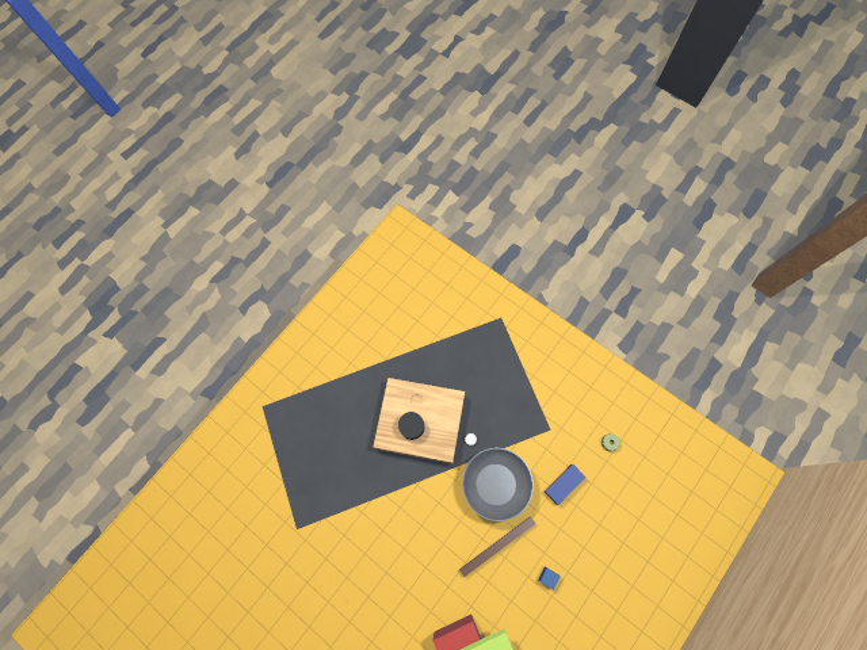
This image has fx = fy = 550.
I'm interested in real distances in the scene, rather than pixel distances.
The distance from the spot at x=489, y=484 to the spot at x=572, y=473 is 16.0 cm.
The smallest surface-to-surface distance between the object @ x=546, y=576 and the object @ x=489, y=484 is 10.7 cm.
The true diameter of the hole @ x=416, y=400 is 2.5 cm.
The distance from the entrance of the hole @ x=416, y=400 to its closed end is 0.3 cm.
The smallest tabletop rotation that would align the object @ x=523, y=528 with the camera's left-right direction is 34°.
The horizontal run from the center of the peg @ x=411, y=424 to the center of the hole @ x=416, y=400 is 5.3 cm.
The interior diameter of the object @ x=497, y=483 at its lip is 12.8 cm.
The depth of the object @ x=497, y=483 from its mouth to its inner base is 4.4 cm.
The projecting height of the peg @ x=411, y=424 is 3.5 cm.
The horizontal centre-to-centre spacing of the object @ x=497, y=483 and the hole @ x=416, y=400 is 22.1 cm.
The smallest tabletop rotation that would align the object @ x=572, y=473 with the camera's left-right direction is 43°.
